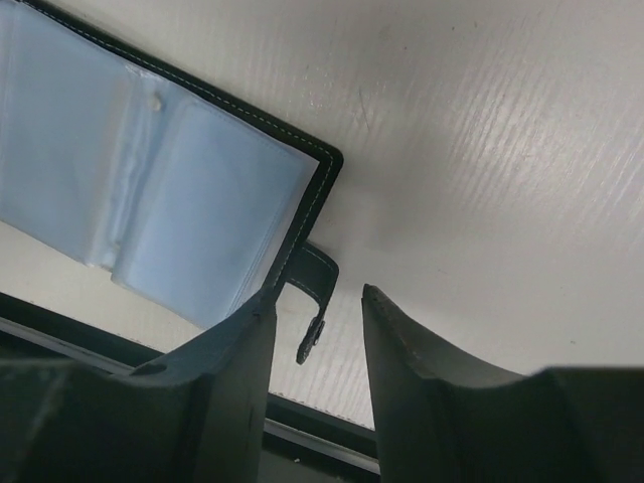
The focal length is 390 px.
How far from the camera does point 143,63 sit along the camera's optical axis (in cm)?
15.0

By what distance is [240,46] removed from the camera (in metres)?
0.145

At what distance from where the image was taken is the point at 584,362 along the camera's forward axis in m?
0.164

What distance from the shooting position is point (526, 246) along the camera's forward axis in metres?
0.152

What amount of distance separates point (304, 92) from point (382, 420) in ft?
0.376

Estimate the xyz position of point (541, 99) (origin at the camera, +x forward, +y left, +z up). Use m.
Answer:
(0.133, -0.075, 0.050)

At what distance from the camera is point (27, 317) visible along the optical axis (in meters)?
0.223

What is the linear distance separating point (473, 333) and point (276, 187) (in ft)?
0.342

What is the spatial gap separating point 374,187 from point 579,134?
7.3 centimetres

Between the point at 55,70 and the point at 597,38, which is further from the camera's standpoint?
the point at 55,70

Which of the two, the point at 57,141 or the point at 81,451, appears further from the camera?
the point at 57,141

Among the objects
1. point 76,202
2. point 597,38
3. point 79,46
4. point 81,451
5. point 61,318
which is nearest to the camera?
point 81,451

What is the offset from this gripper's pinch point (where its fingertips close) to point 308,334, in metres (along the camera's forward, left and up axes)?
(0.033, 0.005, -0.023)

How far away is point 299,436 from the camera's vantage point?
217 mm

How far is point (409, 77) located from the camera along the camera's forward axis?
0.138 meters

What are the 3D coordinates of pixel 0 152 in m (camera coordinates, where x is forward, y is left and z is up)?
(0.176, 0.146, 0.043)

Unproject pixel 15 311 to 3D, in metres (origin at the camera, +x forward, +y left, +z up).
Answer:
(0.223, 0.176, -0.037)

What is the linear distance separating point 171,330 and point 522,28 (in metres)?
0.199

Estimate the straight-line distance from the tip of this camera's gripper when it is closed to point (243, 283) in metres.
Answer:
0.041

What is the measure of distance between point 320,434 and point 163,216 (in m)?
0.140

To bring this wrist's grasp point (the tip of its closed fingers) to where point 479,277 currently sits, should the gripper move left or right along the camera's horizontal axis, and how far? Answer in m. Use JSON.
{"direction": "right", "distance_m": 0.065}

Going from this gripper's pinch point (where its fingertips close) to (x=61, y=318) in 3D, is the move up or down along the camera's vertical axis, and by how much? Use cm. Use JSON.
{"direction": "down", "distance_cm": 2.3}

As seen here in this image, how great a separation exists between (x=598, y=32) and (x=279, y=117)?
109 mm

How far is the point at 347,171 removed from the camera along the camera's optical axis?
0.154 m

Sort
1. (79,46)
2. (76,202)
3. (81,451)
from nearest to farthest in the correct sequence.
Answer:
(81,451)
(79,46)
(76,202)

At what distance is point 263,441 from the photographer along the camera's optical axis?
22.0 cm

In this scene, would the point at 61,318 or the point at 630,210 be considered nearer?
the point at 630,210
